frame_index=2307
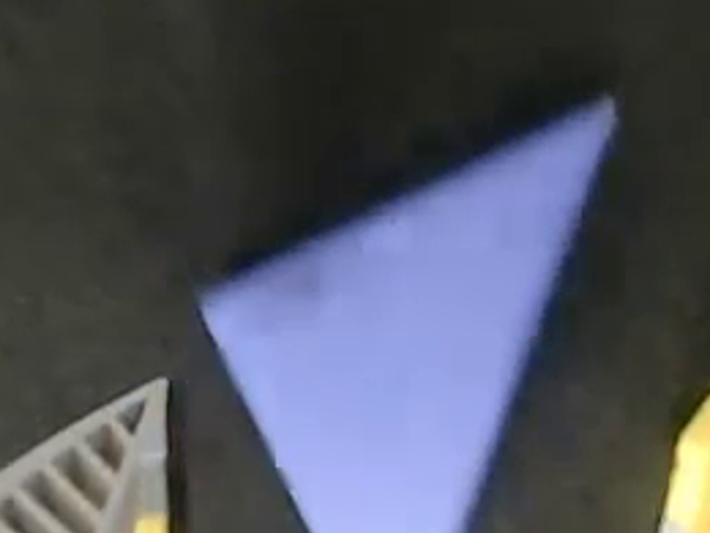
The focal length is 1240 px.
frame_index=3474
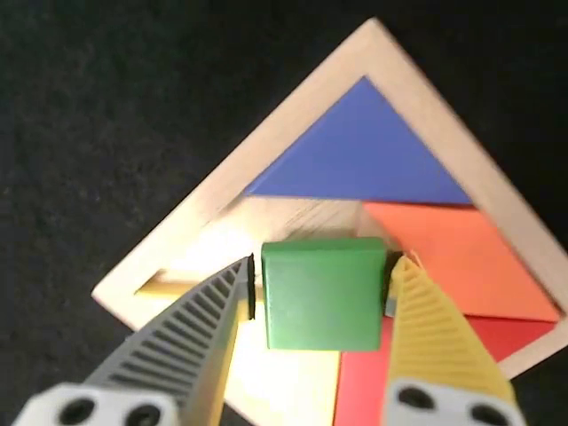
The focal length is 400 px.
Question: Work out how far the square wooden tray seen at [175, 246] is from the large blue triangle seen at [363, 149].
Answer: 6.4 centimetres

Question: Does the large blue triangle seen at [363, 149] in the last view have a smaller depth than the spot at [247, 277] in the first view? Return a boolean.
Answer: true

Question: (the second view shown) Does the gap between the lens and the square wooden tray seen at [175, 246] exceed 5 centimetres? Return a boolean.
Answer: true

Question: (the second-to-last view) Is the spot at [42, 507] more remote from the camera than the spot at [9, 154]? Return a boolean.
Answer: false

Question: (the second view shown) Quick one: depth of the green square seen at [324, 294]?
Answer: 11.9 centimetres

